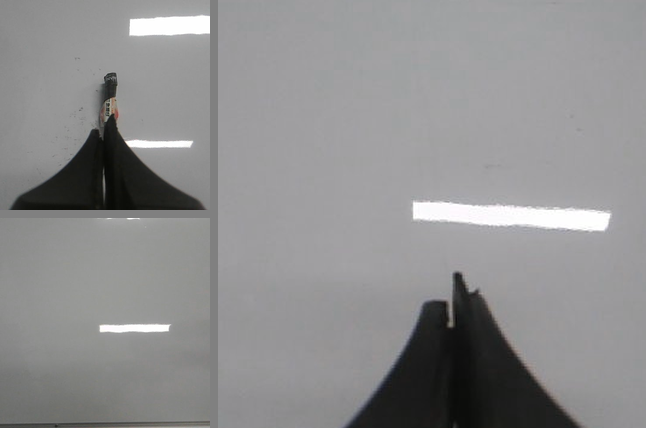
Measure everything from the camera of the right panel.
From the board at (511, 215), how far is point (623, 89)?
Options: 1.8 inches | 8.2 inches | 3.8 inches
3.8 inches

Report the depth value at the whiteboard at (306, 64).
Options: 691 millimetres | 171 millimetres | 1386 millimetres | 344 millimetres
344 millimetres

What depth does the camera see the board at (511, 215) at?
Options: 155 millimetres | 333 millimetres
333 millimetres

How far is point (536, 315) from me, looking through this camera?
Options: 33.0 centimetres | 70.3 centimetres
33.0 centimetres

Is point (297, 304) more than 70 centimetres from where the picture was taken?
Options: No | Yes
No

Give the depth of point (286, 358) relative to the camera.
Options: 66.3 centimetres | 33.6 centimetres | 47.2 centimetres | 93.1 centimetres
33.6 centimetres

